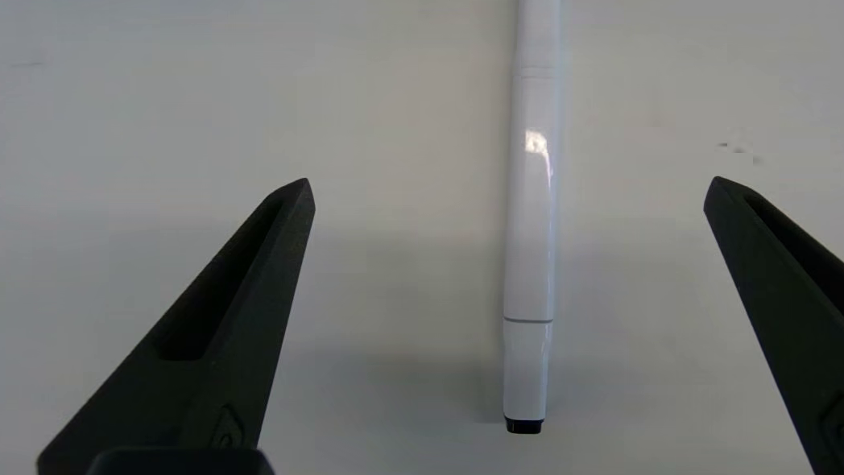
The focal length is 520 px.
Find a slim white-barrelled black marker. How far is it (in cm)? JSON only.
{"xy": [533, 194], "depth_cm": 17.6}
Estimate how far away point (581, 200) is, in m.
0.183
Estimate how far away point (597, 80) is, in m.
0.185
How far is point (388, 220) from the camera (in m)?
0.184
